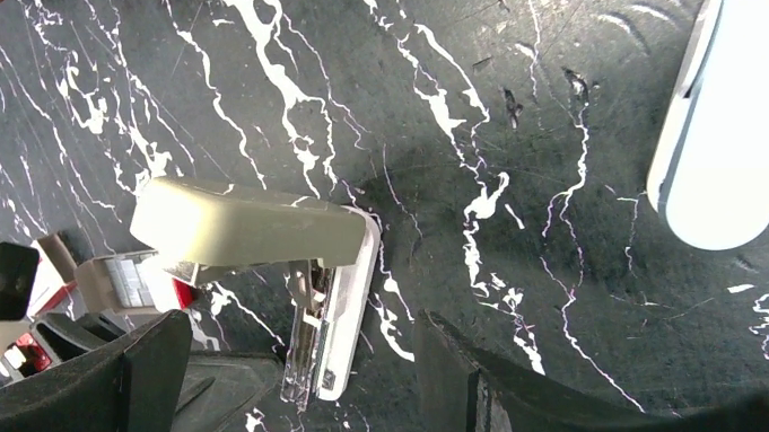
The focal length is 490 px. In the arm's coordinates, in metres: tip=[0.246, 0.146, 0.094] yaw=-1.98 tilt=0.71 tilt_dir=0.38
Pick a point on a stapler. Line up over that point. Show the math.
Stapler: at (726, 148)
Spot straight below the gripper: (401, 241)
Error right in the image ≈ 0.097 m
Error up in the image ≈ 0.054 m
Image right, in the arm's axes = (cos(yaw), sin(yaw)) = (cos(-1.98), sin(-1.98)) = (-0.398, -0.917)
Image up, in the arm's axes = (-sin(yaw), cos(yaw)) = (0.917, -0.398)
Move = error right × image right + error up × image up = 0.097 × (-0.398, -0.917) + 0.054 × (0.917, -0.398) = (0.011, -0.110) m
Target = tip + move = (0.246, 0.146) + (0.011, -0.110) = (0.257, 0.036) m
Length of the move = √(0.011² + (-0.110)²) = 0.111 m
Lined up already (within 0.02 m)? 0.111 ≥ 0.02, so no
